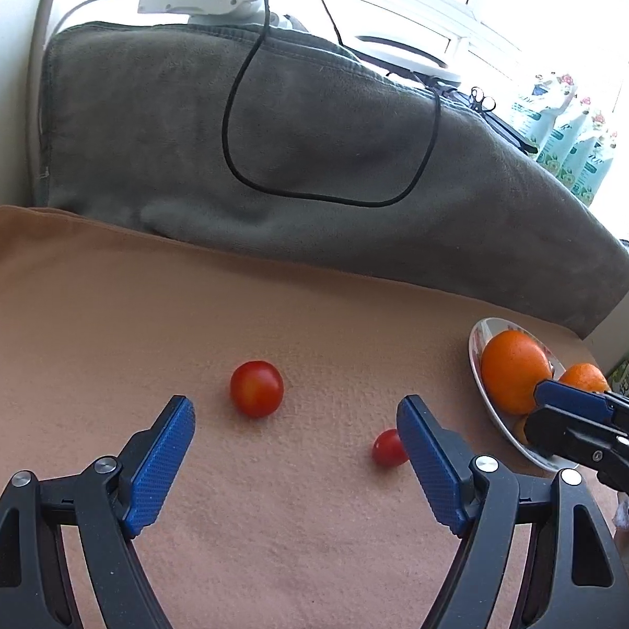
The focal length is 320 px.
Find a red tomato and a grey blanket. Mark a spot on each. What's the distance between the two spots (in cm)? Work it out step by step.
Red tomato: pixel (257, 389), depth ≈ 17.4 cm
Grey blanket: pixel (132, 102), depth ≈ 18.6 cm
Difference across the image ≈ 23.3 cm
Depth difference = 18.6 - 17.4 = 1.2 cm
Total distance = √(difference across the image² + depth difference²) = √(23.3² + 1.2²) = 23.3 cm
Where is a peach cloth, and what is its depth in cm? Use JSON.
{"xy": [280, 538], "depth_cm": 13.5}
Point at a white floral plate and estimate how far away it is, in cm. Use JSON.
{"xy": [486, 328], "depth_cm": 27.9}
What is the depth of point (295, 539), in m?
0.136
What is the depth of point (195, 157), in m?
0.222
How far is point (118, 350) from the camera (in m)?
0.184
